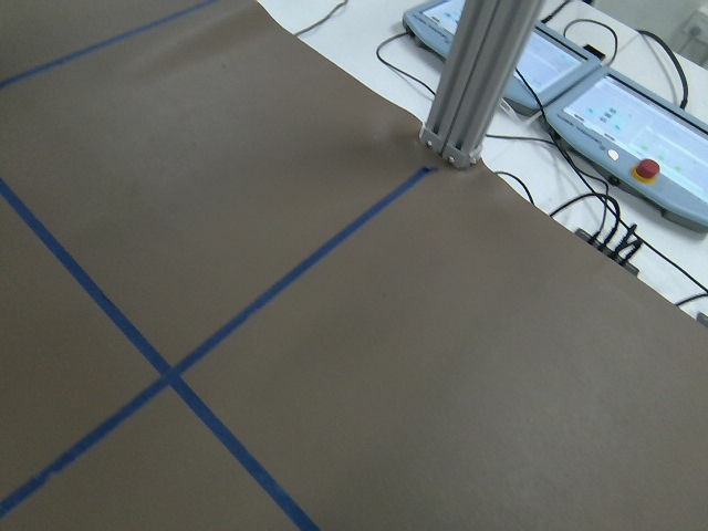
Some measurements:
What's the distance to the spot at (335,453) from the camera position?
around 395 millimeters
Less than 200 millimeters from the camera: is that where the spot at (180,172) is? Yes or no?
no
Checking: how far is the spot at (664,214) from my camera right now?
around 732 millimeters
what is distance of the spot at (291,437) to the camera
around 397 millimeters
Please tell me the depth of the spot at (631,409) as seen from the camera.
around 448 millimeters
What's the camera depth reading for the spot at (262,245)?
around 494 millimeters
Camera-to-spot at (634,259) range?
around 677 millimeters
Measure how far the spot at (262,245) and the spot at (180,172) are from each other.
around 125 millimeters
